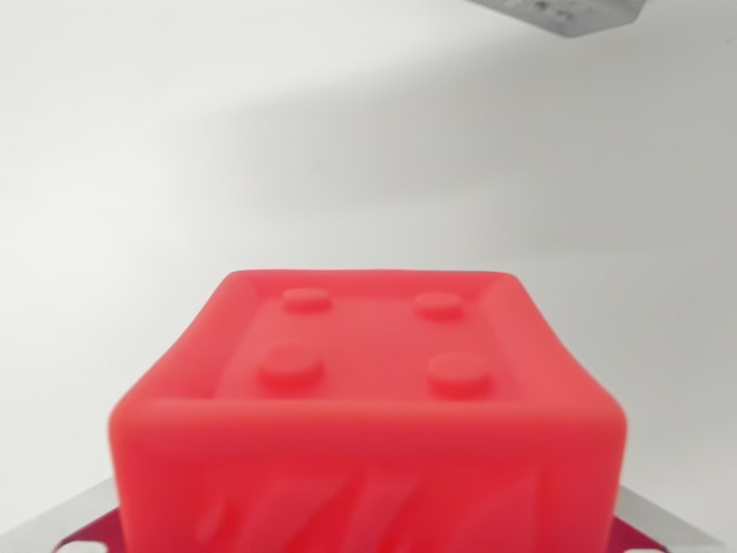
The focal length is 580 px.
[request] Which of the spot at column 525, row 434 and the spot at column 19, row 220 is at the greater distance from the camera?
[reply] the spot at column 19, row 220
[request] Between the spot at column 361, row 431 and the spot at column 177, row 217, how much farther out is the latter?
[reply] roughly 14.7cm
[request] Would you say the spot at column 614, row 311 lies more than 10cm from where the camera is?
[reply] yes
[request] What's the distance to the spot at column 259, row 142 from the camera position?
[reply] roughly 20.6cm
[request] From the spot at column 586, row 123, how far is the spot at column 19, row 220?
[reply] roughly 20.6cm
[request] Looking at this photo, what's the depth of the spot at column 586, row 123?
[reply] roughly 20.3cm
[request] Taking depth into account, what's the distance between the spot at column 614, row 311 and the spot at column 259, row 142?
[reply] roughly 14.6cm
